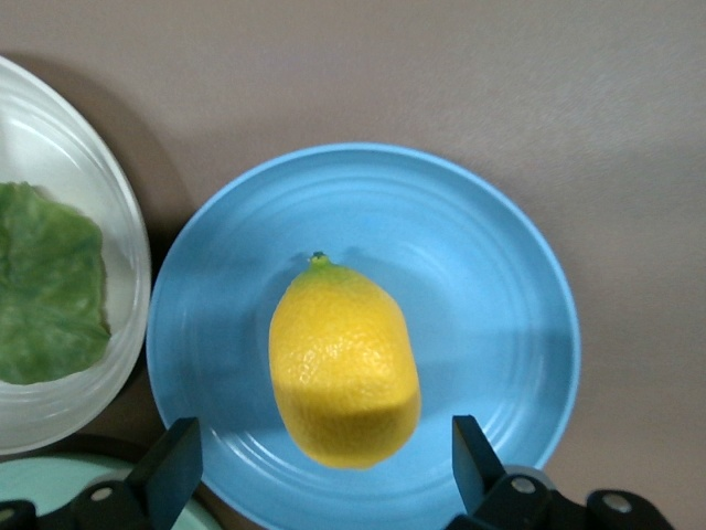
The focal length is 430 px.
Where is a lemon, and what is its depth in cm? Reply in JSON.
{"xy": [342, 362], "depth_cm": 15.2}
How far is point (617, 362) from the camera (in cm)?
21.4
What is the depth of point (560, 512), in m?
0.100
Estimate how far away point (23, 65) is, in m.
0.206
